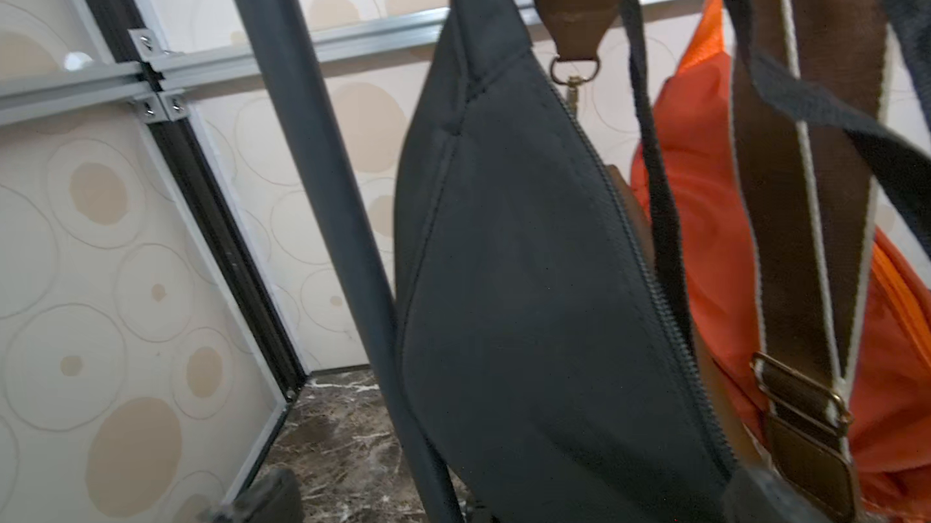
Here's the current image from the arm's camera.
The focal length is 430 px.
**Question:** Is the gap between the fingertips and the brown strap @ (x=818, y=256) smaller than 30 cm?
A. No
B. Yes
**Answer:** B

